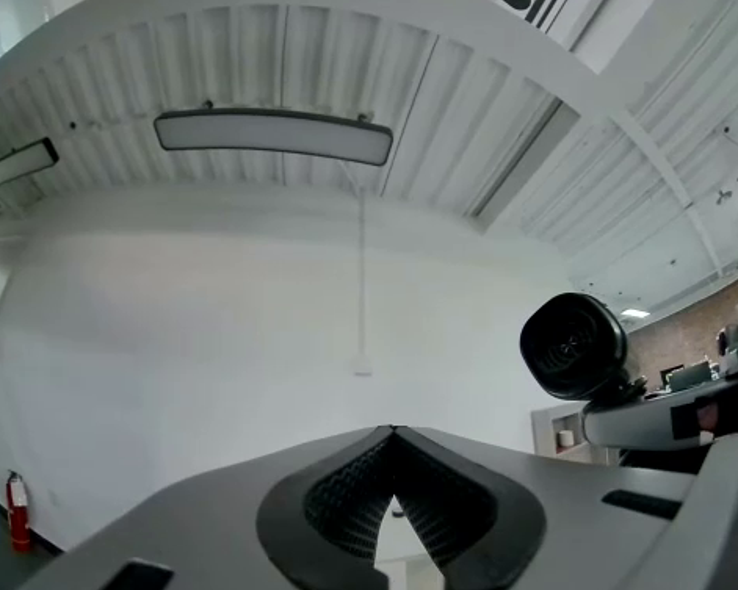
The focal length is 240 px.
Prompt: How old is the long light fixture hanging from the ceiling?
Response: I can't tell how old the light fixture is from this photo.

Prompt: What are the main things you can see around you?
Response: Gripper fingers, wall, ceiling lights, fire extinguisher, rounded black device

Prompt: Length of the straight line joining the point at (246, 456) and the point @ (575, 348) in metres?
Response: about 1.18 metres

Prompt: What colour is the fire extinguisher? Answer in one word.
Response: Red

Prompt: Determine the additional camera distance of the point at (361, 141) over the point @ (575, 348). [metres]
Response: about 0.90 metres

